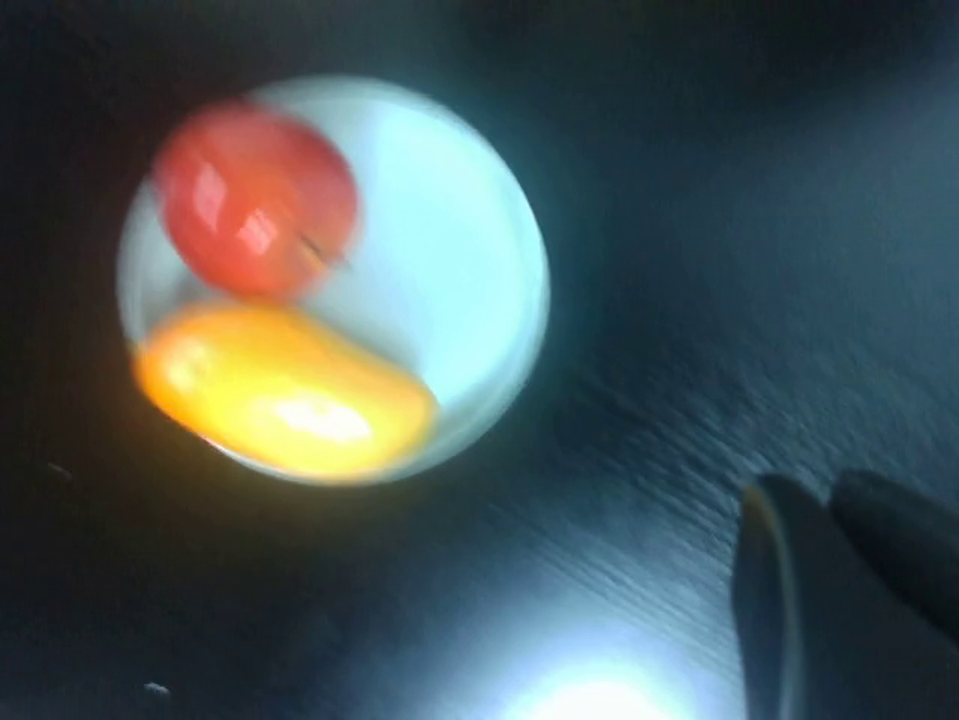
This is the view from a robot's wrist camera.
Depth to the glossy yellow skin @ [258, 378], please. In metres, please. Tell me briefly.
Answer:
The depth of the glossy yellow skin @ [258, 378] is 0.340 metres.
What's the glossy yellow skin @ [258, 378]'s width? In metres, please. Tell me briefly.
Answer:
From the image, the width of the glossy yellow skin @ [258, 378] is estimated at 0.060 metres.
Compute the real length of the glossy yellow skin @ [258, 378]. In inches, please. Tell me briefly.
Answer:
Lengthwise, the glossy yellow skin @ [258, 378] comes in at around 4.4 inches.
